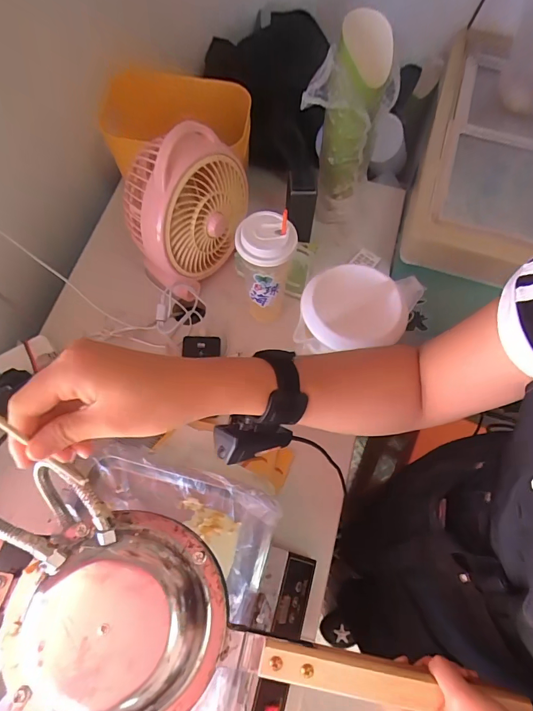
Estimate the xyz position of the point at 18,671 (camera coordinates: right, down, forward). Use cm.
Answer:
(-21.4, 27.3, 30.0)

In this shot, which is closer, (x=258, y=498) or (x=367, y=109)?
(x=258, y=498)

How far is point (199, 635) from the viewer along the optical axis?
1.029 ft

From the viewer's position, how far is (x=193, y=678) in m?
0.296

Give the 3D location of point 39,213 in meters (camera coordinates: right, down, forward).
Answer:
(-0.604, -0.362, 1.153)

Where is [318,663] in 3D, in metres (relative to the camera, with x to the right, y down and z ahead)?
(0.046, 0.268, 0.296)

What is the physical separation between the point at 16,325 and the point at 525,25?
44.87 inches

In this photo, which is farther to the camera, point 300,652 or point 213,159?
point 213,159

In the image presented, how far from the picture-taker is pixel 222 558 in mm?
454

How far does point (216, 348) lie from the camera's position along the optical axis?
0.708 m

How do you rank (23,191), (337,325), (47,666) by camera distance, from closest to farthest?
(47,666)
(337,325)
(23,191)

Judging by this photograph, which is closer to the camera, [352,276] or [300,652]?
[300,652]

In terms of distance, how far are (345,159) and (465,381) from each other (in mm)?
547

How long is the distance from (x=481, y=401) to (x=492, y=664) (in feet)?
0.908

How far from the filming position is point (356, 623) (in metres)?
1.115

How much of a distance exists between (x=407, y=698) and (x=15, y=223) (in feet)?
4.404

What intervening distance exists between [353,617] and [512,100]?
4.567 feet

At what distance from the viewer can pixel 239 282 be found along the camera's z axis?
2.639 feet

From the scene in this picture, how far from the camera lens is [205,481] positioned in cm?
49.6

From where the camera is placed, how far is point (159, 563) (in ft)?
1.103

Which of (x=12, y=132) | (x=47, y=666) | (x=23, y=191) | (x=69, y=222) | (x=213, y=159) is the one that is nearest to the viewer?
(x=47, y=666)

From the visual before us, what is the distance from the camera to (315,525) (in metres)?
0.580

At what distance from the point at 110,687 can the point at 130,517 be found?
5.47 inches
